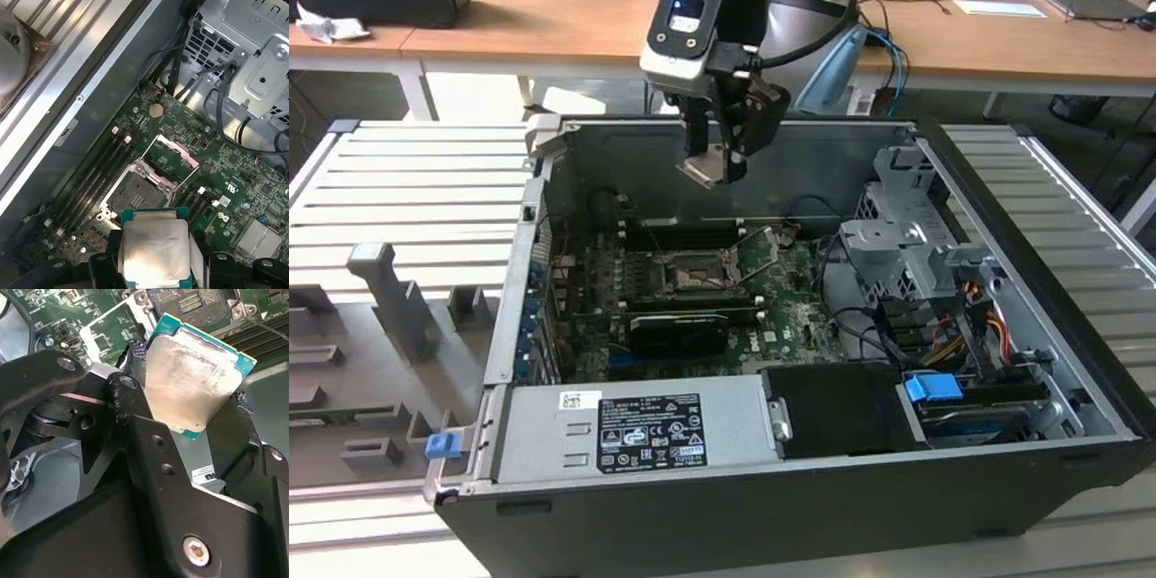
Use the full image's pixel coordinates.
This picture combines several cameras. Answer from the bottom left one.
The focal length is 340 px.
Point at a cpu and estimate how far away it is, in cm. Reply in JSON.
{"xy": [193, 378], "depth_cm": 14.4}
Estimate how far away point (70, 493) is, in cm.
31.5
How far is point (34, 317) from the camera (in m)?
0.306
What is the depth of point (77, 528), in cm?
6.3
